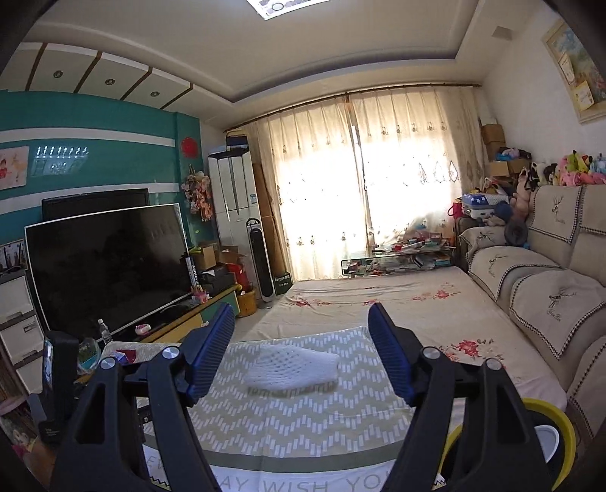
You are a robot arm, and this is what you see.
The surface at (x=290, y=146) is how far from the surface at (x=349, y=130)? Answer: 76 centimeters
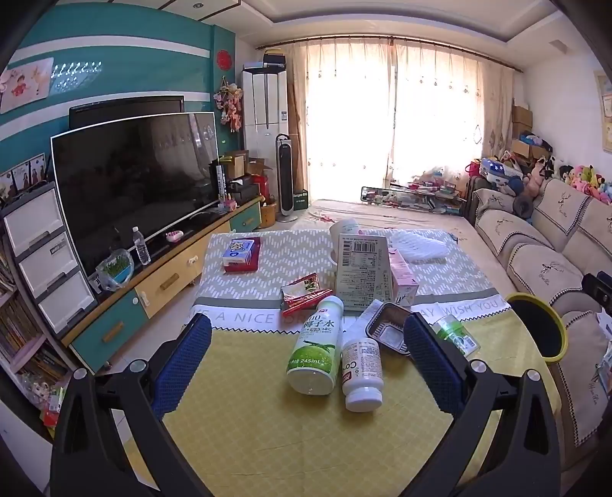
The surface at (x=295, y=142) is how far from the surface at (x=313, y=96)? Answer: 65 centimeters
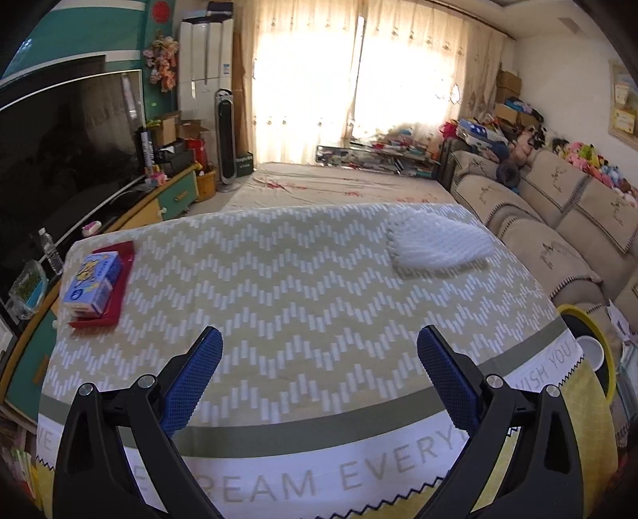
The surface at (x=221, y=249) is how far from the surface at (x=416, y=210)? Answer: 24 centimeters
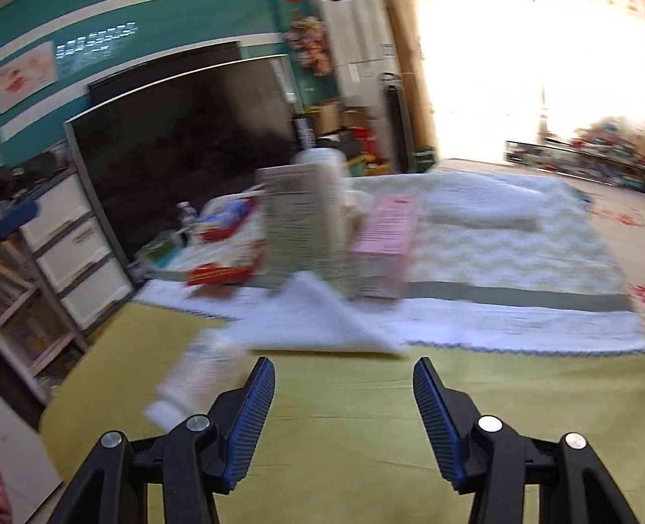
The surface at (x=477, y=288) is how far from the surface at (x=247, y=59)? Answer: 197 centimeters
